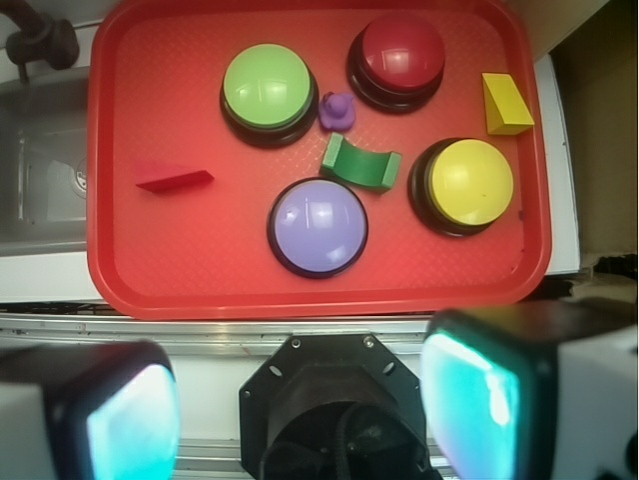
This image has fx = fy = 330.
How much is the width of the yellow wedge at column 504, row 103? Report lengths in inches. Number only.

1.4

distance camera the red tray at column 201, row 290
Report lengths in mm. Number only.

295

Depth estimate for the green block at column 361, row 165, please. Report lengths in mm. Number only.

284

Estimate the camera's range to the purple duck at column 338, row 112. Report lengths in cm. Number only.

28.4

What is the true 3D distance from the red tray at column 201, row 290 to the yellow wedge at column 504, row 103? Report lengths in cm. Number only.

32.5

